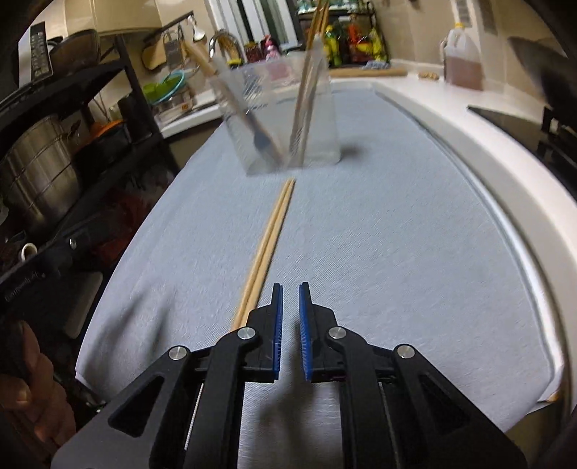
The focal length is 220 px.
Give me the depth of the point at x=200, y=210. In inches, please. Digits only.
11.2
How much extra distance from the camera does the point at x=189, y=150 have compared with the point at x=137, y=263, in inches? Digits only.
22.2
How far away from the viewer does the point at x=242, y=130 sit, in inches? Digits only.
10.7
Who's farther from the camera here, the point at x=303, y=135 or the point at x=171, y=308?
point at x=303, y=135
Tell me the distance from the viewpoint to the point at x=254, y=164. In inches, please. Digits only.
12.1
Distance, the point at x=189, y=150 to the point at x=171, y=308, in inches? Digits only.
31.7
